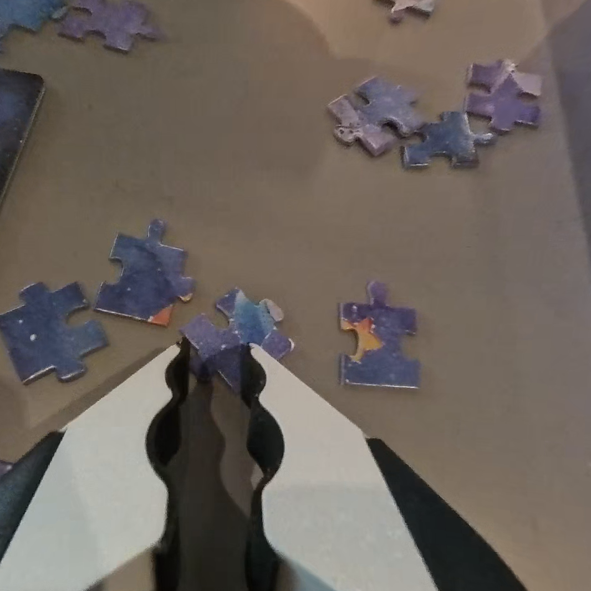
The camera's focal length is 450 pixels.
### The surface at (x=290, y=500) vs the surface at (x=225, y=309): is the first one nearer the camera? (yes/no)
Yes

### Distance of the surface at (x=529, y=181) from the lens? Answer in centimetres.
21.3 centimeters

### Distance of the surface at (x=449, y=187) from the lens? Answer in centimetres.
20.5 centimeters

### In this picture, how far from the camera is the surface at (x=32, y=27)? Answer in centimetres.
20.3 centimeters

### What's the distance from my viewpoint to the surface at (x=421, y=25)? Answer in centimetres.
24.3 centimeters

### How far would I have to move to get from the surface at (x=225, y=309) to the surface at (x=375, y=484) in a straight line? Answer in centimetres.
9.4 centimeters

### Report the depth value at the surface at (x=375, y=484). Answer in centimetres.
8.1 centimeters

